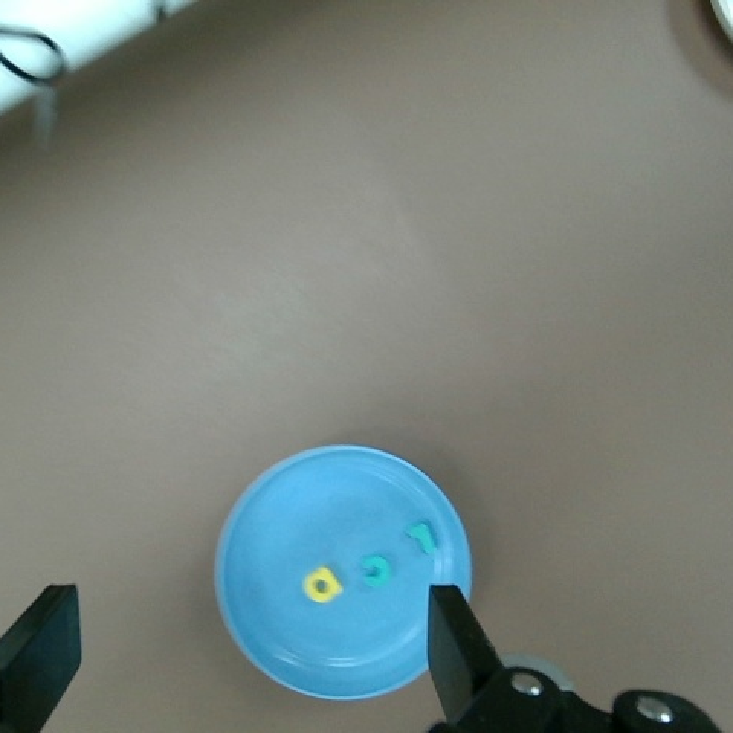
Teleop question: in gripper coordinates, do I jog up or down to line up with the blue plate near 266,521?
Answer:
down
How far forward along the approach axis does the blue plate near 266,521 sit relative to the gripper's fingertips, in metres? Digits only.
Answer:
0.308
